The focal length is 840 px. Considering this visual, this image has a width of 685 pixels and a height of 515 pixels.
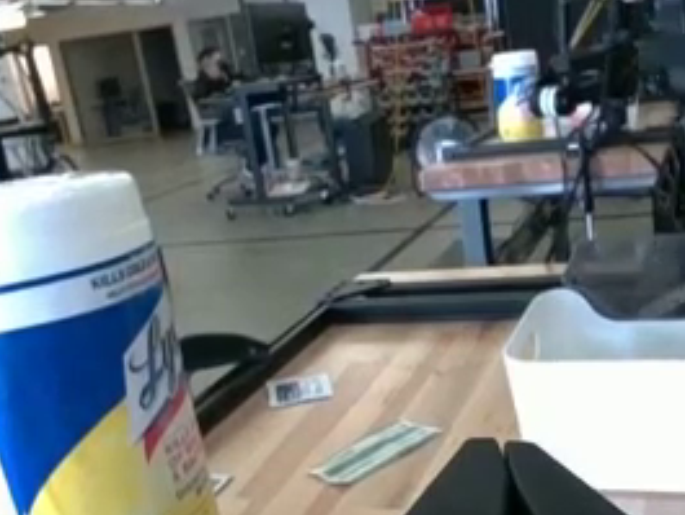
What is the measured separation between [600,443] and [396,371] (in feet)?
0.90

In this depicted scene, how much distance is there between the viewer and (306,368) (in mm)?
725

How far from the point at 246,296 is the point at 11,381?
311.3cm

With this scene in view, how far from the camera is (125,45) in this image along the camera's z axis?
210.06 inches

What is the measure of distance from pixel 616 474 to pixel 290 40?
490.7 cm

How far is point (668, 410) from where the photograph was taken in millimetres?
403

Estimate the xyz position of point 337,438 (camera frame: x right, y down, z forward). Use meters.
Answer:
(-0.003, 0.125, 0.574)

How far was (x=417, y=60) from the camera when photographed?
4976mm

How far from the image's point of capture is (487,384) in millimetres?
619

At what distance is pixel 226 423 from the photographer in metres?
0.64

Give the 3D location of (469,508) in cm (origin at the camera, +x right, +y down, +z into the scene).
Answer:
(1.3, 2.5, 8.0)

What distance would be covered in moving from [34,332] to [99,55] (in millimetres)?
5273

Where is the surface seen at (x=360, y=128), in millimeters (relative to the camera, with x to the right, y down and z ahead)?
(120, -729, 4911)

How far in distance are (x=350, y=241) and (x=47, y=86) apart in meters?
2.34

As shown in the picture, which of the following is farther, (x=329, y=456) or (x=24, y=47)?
(x=24, y=47)

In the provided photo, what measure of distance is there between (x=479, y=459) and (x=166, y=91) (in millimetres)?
5504

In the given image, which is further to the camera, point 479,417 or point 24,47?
point 24,47

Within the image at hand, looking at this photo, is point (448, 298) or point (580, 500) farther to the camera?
point (448, 298)

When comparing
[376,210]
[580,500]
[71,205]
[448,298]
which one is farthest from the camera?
[376,210]

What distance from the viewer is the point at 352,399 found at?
637mm

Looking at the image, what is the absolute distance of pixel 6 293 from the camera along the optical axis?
34.8cm

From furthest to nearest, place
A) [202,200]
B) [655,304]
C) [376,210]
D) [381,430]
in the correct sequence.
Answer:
[202,200] → [376,210] → [381,430] → [655,304]

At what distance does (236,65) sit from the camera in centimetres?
524.2
